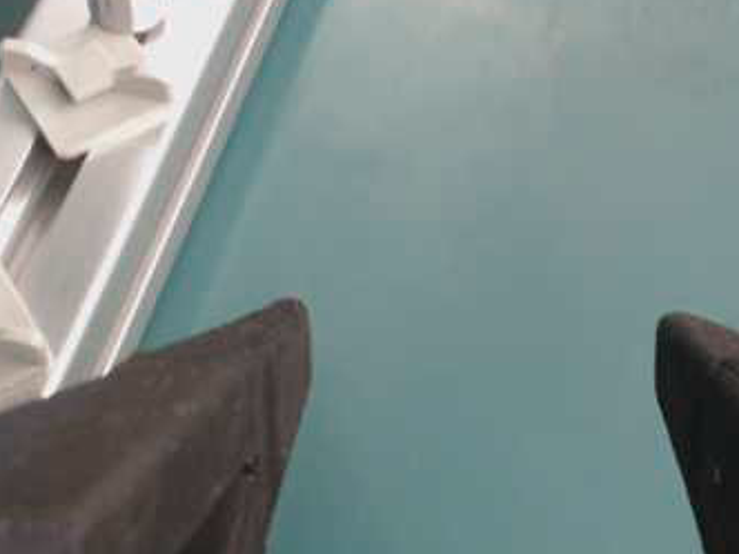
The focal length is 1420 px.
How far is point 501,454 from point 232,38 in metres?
0.083

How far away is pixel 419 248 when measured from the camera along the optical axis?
0.810 feet

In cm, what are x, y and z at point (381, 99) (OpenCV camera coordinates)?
(0.2, -3.3, 26.3)

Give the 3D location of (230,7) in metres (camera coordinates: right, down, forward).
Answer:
(-0.023, -0.044, 0.232)

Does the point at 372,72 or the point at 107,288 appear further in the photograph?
the point at 372,72

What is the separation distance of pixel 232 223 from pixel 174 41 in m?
0.036

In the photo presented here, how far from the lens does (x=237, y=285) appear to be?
24.1 cm

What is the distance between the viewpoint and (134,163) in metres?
0.216

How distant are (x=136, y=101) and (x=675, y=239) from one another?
98 mm

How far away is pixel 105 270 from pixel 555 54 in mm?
106

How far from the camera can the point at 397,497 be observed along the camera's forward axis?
0.734 feet

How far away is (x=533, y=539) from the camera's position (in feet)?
0.725

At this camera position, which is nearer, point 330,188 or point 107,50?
point 107,50

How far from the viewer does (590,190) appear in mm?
255

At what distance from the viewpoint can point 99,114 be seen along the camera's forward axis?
0.215 m

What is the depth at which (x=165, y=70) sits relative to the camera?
0.733ft

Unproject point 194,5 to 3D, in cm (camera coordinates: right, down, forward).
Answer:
(-2.8, -4.4, 23.0)

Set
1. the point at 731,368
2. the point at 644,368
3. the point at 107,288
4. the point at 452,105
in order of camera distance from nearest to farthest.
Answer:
the point at 731,368 < the point at 107,288 < the point at 644,368 < the point at 452,105

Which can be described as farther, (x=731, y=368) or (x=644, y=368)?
(x=644, y=368)

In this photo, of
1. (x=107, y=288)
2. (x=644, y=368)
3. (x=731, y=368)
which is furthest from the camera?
(x=644, y=368)

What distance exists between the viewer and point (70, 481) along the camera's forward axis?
0.325 ft

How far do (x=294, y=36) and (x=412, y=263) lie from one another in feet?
0.176

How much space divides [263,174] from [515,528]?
78mm
